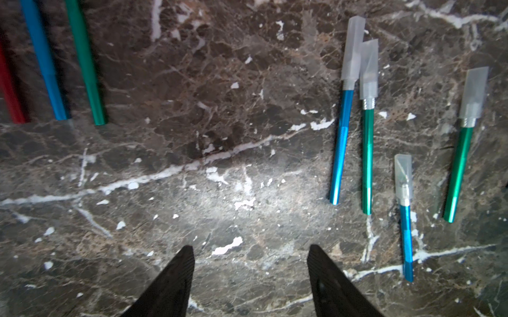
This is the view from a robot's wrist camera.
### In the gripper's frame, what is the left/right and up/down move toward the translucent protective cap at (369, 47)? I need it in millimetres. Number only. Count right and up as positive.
(+91, +94)

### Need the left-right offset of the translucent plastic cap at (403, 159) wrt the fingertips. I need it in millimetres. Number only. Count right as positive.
+139

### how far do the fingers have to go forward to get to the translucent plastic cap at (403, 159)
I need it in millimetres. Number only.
79

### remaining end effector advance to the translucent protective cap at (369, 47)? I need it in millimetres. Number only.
93

